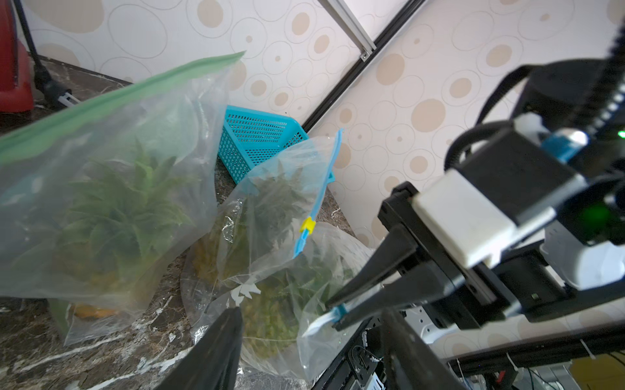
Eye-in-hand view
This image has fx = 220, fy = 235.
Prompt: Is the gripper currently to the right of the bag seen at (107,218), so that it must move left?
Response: yes

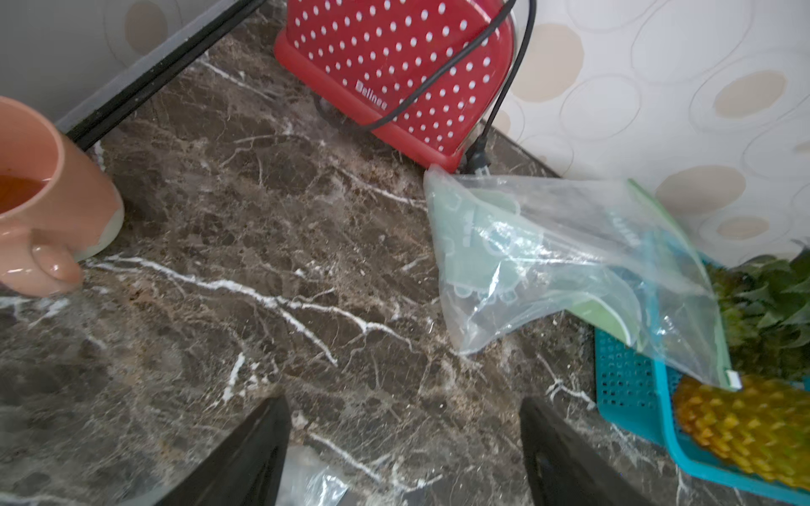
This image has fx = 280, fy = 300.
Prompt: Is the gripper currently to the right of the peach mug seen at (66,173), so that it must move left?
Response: yes

